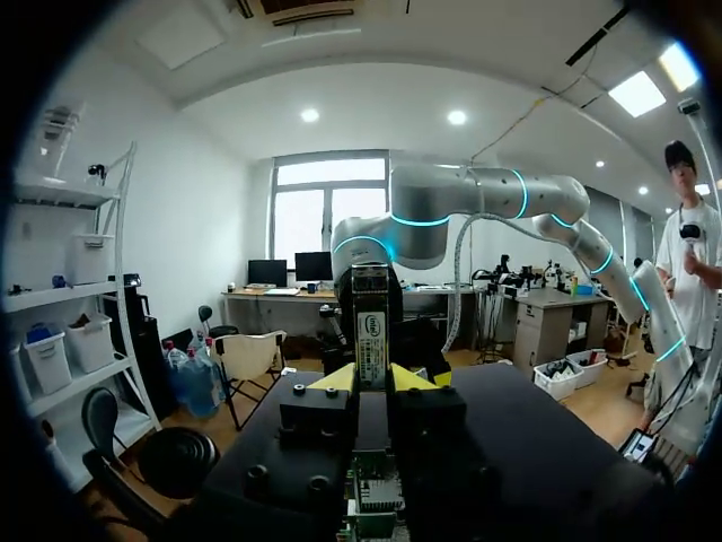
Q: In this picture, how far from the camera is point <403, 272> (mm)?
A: Looks like 2969mm.
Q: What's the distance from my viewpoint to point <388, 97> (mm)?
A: 1738mm, roughly.
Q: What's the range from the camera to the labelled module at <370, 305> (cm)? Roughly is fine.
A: Roughly 11cm.
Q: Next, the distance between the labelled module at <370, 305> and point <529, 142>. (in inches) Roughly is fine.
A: Around 127in.
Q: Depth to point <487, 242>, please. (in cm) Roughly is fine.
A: Its depth is about 284cm.
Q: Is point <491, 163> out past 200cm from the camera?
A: yes
